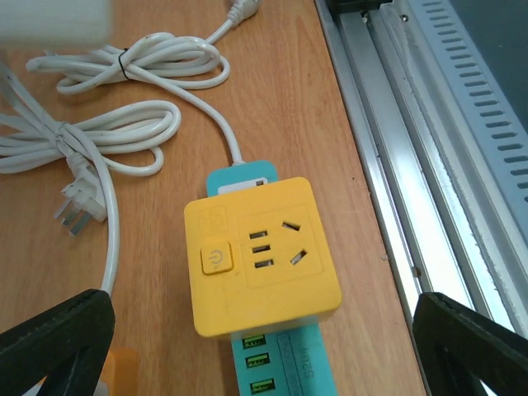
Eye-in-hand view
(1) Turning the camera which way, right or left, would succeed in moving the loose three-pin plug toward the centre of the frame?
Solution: left
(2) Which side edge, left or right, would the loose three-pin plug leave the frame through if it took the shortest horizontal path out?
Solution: left
